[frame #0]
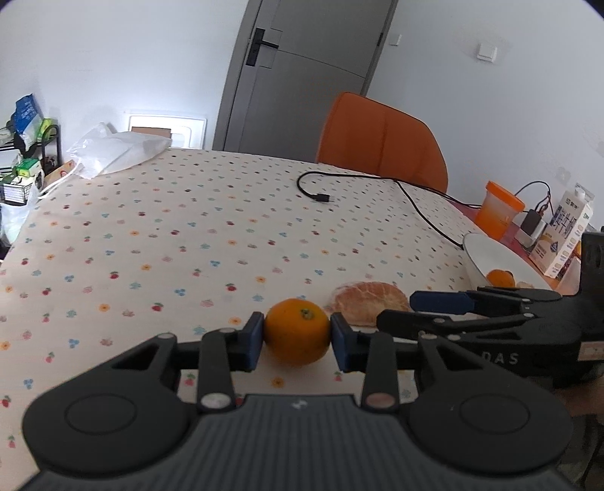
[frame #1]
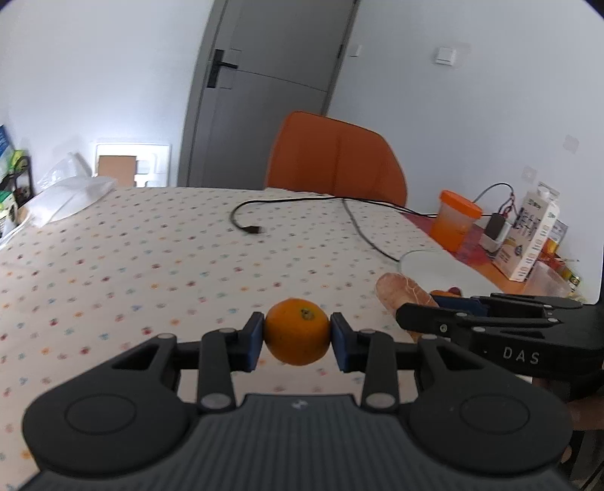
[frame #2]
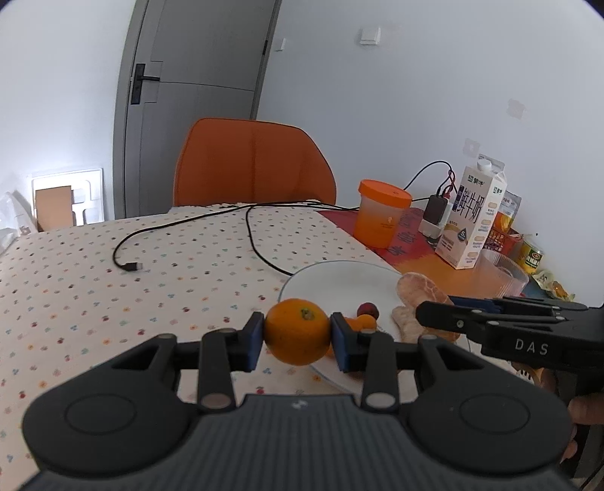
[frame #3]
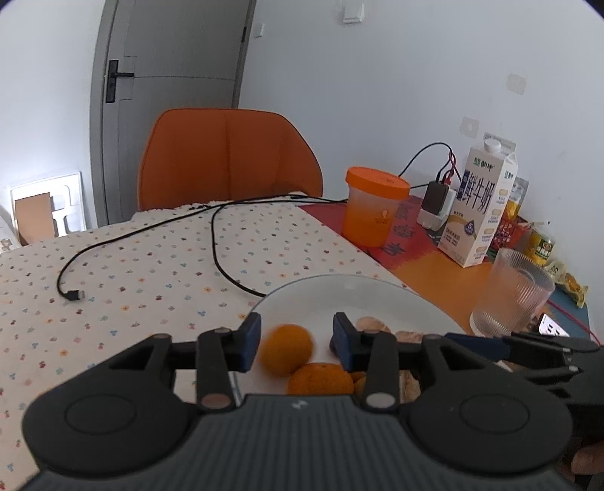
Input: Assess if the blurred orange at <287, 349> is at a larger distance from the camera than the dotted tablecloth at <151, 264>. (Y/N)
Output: N
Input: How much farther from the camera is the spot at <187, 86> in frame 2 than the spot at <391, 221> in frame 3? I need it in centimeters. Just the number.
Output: 88.2
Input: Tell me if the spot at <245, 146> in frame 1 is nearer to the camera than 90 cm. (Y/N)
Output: N
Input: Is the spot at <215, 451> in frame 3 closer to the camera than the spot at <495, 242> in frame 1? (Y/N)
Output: Y
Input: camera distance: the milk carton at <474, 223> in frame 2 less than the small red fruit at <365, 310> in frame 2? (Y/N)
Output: N
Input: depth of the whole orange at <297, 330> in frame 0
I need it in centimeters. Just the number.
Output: 13.1
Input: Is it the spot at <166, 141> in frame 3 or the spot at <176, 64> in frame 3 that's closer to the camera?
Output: spot at <166, 141> in frame 3
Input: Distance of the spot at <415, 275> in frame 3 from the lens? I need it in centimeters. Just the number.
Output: 38.8
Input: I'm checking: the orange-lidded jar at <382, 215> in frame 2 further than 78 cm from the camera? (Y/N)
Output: N
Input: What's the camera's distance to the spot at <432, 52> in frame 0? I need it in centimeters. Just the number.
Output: 106.8
